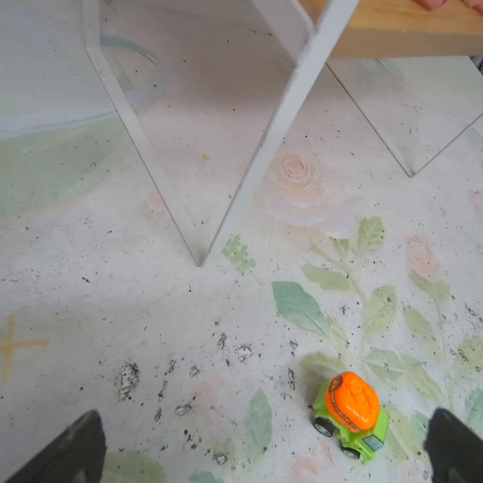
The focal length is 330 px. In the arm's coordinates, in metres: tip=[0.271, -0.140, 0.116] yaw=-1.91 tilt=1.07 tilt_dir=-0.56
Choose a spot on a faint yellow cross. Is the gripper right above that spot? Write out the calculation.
Faint yellow cross: pixel (8, 349)
Going straight down, the gripper lands at: (189, 450)
Offset right in the image ≈ -0.096 m
Offset up in the image ≈ 0.040 m
Image right, in the arm's axes = (cos(yaw), sin(yaw)) = (cos(-1.91), sin(-1.91)) = (-0.333, -0.943)
Image up, in the arm's axes = (-sin(yaw), cos(yaw)) = (0.943, -0.333)
Move = offset right × image right + offset up × image up = -0.096 × (-0.333, -0.943) + 0.040 × (0.943, -0.333) = (0.070, 0.077) m
New position = tip + move = (0.271, -0.140) + (0.070, 0.077) = (0.341, -0.063) m
Length of the move = √(0.070² + 0.077²) = 0.104 m
Lined up (within 0.02 m)? 0.104 ≥ 0.02, so no
